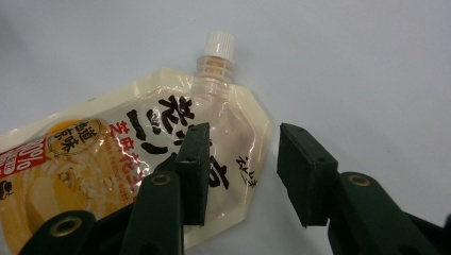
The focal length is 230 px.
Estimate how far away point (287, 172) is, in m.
0.089
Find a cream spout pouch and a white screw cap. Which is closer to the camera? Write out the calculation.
Cream spout pouch: at (79, 158), depth ≈ 10.6 cm
White screw cap: at (219, 45), depth ≈ 12.7 cm
Depths: 10.6 < 12.7
Closer: cream spout pouch
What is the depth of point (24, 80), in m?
0.141
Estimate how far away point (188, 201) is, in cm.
7.5
